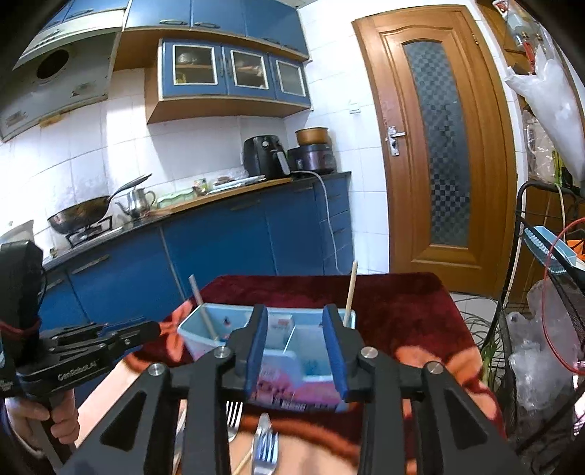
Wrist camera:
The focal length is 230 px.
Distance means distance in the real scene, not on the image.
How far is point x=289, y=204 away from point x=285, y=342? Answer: 92.1 cm.
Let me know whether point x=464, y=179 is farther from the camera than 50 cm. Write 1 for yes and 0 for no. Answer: 1
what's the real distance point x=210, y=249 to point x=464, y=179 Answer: 133.6 cm.
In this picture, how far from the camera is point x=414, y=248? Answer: 126.8 cm.
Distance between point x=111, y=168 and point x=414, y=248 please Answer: 181.3 cm.
